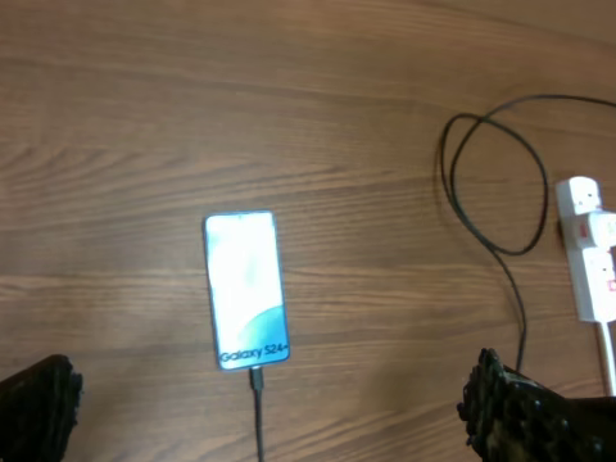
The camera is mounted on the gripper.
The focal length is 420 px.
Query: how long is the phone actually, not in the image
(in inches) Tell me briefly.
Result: close to 6.2 inches
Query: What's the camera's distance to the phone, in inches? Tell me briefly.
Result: Somewhere near 17.3 inches.
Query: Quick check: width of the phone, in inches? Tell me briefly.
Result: 2.9 inches or so.
